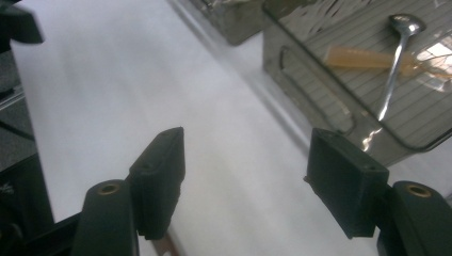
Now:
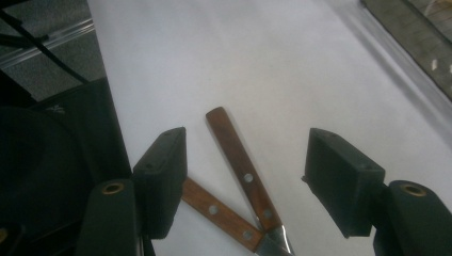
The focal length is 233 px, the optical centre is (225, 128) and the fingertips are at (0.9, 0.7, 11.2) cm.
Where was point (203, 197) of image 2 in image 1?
out of view
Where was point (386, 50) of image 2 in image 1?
[287, 113]
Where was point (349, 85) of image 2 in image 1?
[256, 150]
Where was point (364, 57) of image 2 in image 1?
[268, 120]
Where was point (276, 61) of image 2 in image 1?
[194, 131]
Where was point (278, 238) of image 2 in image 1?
out of view
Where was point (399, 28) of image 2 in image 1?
[296, 90]
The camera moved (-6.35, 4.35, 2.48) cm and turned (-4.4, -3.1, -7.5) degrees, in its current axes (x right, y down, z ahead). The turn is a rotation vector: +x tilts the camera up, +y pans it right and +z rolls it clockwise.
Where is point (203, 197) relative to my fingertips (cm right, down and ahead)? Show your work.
Match in image 1: out of view, so can't triangulate
Depth ≈ 16.1 cm
Right of the camera = (x - centre x) * depth / focal length = (203 - 225) * 16.1 / 233 = -1.5 cm
Down from the camera = (y - centre y) * depth / focal length = (197 - 128) * 16.1 / 233 = 4.8 cm
From the fingertips = (right, down, depth) - fingertips = (-1.5, 4.8, 16.1) - (0.9, 0.7, 11.2) = (-2.4, 4.1, 4.9) cm
Would closing now pinch that exact spot? no
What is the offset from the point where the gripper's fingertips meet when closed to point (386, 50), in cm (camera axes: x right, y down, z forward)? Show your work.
Match in image 1: (287, 113)
Lens distortion: small
Without the rotation = (287, 113) rotated by (4.4, 3.1, 7.5) degrees = (304, 104)
Parallax in x = 304 - 386 = -82 px
Pixels from centre = 304 - 225 = 79 px
Depth = (focal length * move right - pixels from centre * move ahead) / parallax = (233 * (-6.35) - 79 * 2.48) / (-82) = (-1479.55 - 195.92) / (-82) = -1675.47 / (-82) = 20.4 cm
Right of the camera = (x - centre x) * depth / focal length = (386 - 225) * 20.4 / 233 = 14.1 cm
Down from the camera = (y - centre y) * depth / focal length = (50 - 128) * 20.4 / 233 = -6.8 cm
From the fingertips = (right, down, depth) - fingertips = (14.1, -6.8, 20.4) - (0.9, 0.7, 11.2) = (13.2, -7.5, 9.2) cm
Would closing now pinch that exact spot? no
